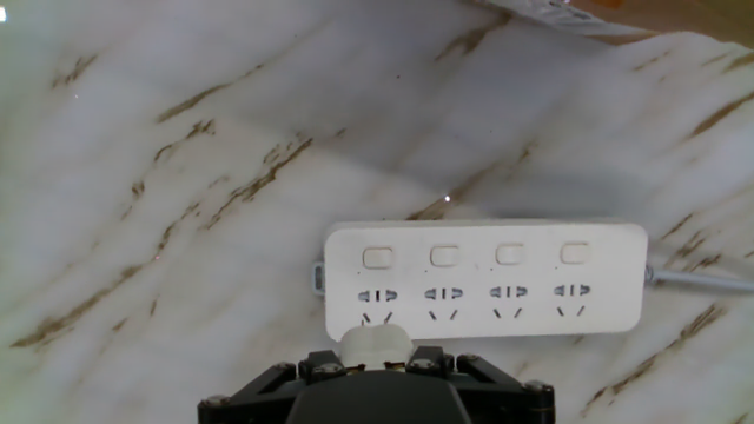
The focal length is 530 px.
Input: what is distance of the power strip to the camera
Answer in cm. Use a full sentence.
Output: From the viewpoint of this photo, the power strip is 33.8 cm away.
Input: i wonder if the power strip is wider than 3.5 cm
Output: yep
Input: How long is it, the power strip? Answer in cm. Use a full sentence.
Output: In real life, the power strip is about 20.5 cm long.
